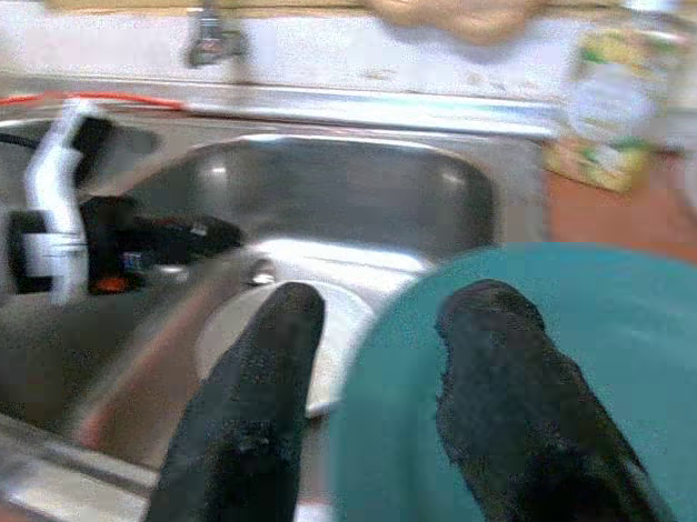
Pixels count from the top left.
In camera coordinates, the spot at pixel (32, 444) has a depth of 0.21 metres.
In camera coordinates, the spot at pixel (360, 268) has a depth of 0.52 metres.
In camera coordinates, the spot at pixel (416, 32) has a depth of 0.47 metres.
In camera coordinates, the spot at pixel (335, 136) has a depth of 0.47 metres.
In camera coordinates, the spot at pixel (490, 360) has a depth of 0.08 metres.
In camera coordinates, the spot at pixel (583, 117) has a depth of 0.35 metres.
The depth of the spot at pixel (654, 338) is 0.20 metres.
